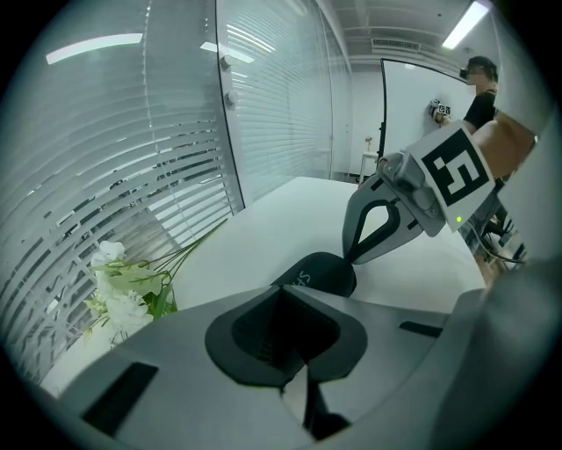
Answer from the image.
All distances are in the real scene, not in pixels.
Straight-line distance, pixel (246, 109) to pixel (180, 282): 42.7 cm.
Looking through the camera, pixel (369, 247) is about 14.6 cm away.
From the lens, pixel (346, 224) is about 15.2 cm away.
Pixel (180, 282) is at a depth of 15.9 cm.
